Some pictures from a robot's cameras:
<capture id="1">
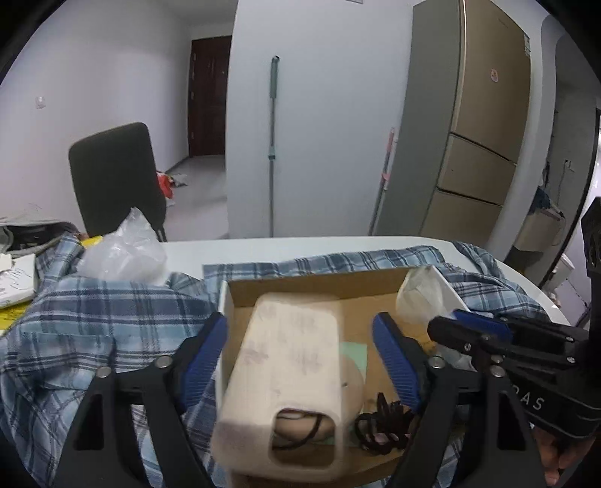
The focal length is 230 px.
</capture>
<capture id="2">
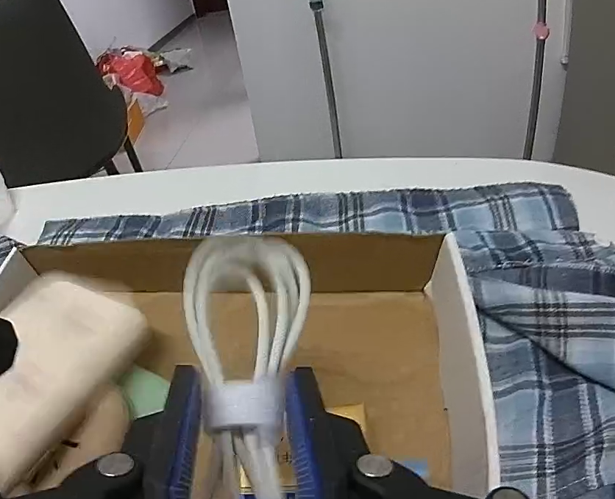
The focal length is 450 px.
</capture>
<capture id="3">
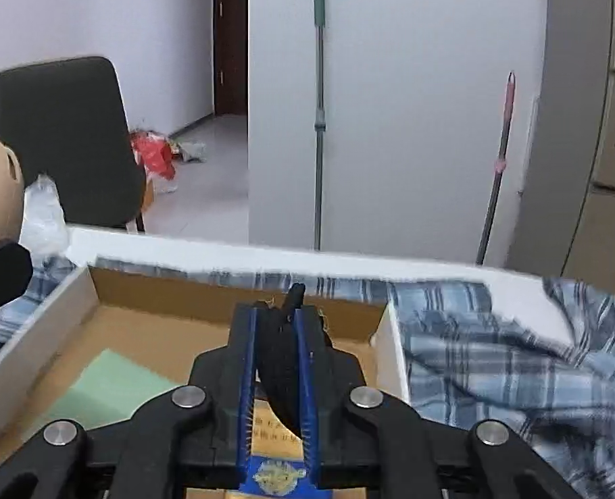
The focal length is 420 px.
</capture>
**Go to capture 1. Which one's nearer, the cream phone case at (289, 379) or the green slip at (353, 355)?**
the cream phone case

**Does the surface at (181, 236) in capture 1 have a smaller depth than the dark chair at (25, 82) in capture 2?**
no

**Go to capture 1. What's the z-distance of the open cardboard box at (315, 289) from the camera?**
23.3cm

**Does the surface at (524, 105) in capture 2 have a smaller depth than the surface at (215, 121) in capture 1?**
yes

